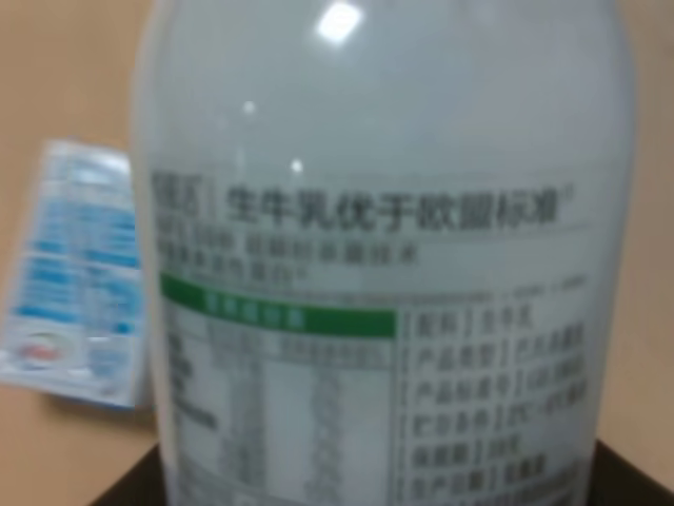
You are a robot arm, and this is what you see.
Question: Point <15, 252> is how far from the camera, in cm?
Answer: 32.4

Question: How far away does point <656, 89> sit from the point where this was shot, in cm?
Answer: 34.9

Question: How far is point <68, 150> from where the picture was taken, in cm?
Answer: 30.6

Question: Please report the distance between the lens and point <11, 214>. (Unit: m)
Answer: 0.329

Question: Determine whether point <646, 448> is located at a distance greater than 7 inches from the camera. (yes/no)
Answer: yes

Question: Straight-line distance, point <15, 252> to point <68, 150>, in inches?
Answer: 2.4

